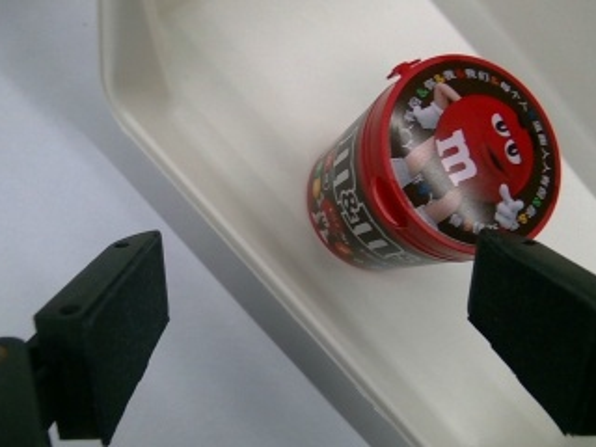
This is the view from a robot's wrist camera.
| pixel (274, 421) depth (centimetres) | 17.1 |
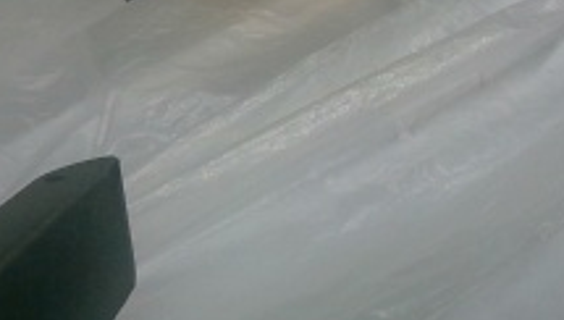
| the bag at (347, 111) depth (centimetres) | 17.9 |
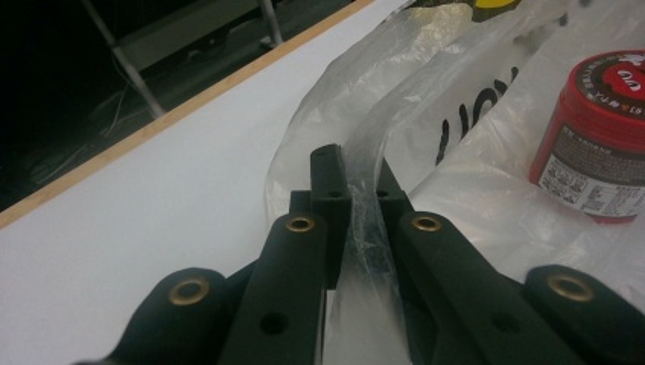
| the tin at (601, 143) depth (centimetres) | 15.7 |
